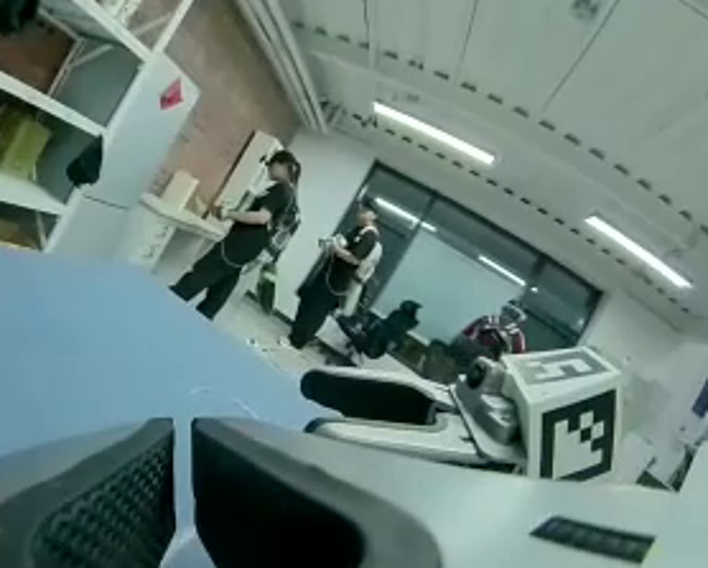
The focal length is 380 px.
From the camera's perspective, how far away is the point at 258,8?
245.4 cm

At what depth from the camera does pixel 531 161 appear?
12.814 feet

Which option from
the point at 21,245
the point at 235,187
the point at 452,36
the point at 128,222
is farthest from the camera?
the point at 235,187

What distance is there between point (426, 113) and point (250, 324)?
2.85 metres

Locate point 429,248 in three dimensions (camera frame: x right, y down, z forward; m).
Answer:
(0.957, -0.440, 5.236)

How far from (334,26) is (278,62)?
648 millimetres

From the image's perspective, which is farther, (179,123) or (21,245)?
(179,123)

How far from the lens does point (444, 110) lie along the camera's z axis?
375.1 centimetres

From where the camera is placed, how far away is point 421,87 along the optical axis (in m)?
3.26

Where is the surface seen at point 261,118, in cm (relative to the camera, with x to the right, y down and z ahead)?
(-92.3, -183.1, 397.8)

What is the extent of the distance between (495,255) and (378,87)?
8.408ft

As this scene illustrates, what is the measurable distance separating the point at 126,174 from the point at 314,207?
3.48 m

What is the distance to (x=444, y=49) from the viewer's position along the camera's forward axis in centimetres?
286.9

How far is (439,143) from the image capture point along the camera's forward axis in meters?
4.68

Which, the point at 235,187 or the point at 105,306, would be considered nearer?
the point at 105,306

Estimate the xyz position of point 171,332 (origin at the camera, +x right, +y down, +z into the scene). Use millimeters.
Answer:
(-284, 85, 575)

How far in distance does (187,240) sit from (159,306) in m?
2.61

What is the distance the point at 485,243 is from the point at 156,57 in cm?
459.3

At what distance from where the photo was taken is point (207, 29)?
7.841ft

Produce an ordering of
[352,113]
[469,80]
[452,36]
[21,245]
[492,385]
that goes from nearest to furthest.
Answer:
1. [492,385]
2. [21,245]
3. [452,36]
4. [469,80]
5. [352,113]

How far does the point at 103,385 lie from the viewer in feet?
1.10

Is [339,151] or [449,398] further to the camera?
[339,151]

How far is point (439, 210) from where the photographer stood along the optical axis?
5.25 m
